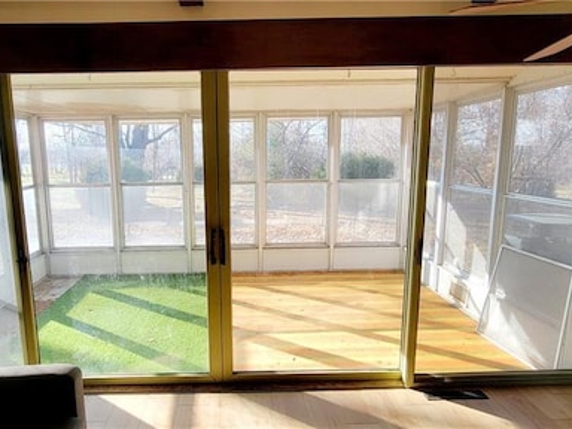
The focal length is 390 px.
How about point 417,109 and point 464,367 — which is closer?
point 417,109

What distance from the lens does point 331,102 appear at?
14.9 ft

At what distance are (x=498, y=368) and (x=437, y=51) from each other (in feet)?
7.03

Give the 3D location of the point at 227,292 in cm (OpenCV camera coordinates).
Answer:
(-38, 49, 243)

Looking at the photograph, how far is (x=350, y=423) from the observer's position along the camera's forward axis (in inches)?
87.7

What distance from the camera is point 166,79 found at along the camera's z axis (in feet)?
7.39

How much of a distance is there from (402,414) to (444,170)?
6.78 ft

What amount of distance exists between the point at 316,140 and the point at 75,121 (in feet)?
9.82

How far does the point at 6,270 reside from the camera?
221 cm

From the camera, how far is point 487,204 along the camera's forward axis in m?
3.52

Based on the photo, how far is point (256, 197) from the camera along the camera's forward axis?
15.8 feet

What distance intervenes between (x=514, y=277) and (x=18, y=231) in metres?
3.52

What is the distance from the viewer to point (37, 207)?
2511mm

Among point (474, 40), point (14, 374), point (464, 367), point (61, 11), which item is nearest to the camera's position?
point (14, 374)

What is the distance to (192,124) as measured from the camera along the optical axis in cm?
233

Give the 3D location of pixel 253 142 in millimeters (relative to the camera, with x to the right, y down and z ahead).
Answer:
(-409, -859, 4618)

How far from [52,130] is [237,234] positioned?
2612 millimetres

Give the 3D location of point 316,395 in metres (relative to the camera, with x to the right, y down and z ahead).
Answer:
(0.17, 1.12, 2.46)

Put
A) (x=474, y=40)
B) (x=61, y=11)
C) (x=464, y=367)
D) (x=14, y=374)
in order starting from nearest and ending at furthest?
(x=14, y=374) → (x=61, y=11) → (x=474, y=40) → (x=464, y=367)

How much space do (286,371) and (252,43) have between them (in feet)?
6.65

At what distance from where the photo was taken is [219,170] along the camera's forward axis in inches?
89.4

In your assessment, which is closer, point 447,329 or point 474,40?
point 474,40

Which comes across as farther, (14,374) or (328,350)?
(328,350)
